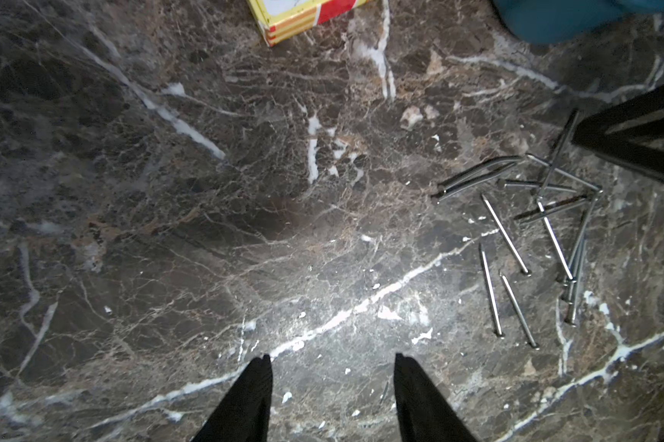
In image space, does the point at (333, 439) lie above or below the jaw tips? below
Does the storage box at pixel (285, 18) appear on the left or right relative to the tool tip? left
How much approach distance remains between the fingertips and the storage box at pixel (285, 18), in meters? 0.102
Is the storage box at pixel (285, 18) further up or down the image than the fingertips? up
